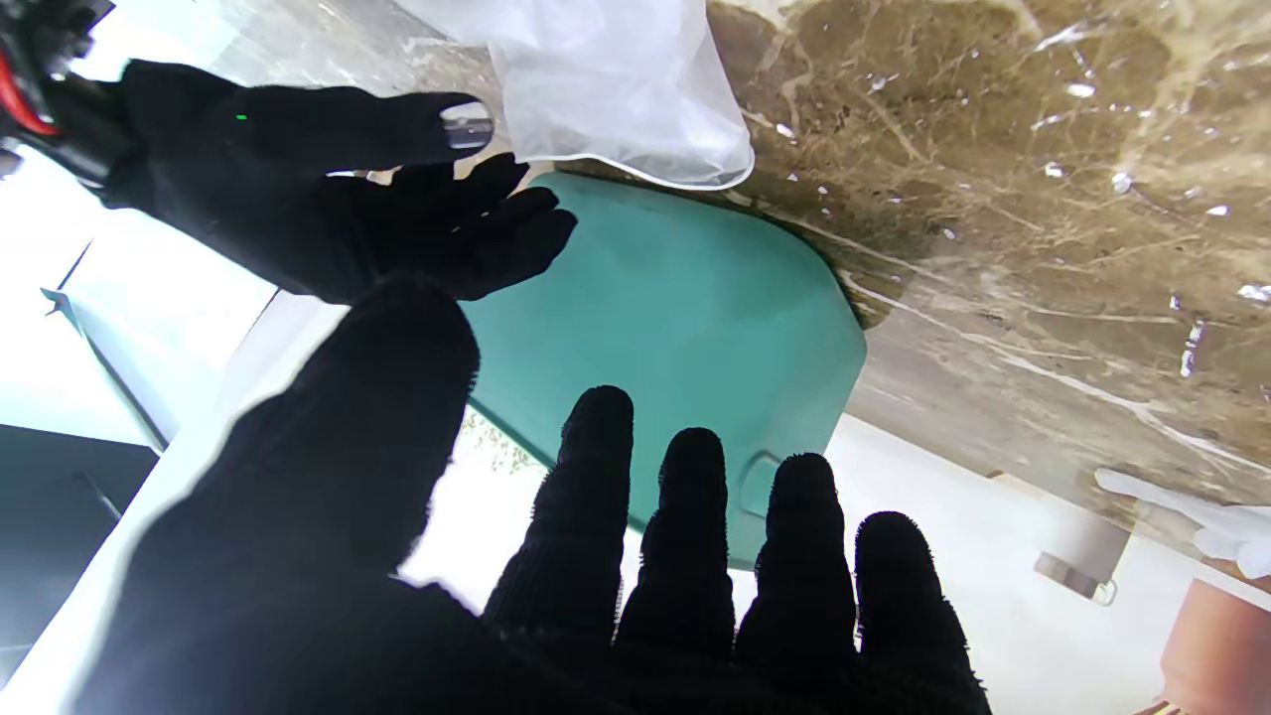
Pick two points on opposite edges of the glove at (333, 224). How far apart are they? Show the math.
Physical size ~ 8.1 cm
Endpoints: (326, 300), (348, 87)
Size in the image = sqrt((348 - 326)**2 + (300 - 87)**2) = 214 px
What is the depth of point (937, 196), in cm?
17.8
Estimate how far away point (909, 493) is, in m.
0.558
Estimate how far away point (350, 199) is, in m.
0.211
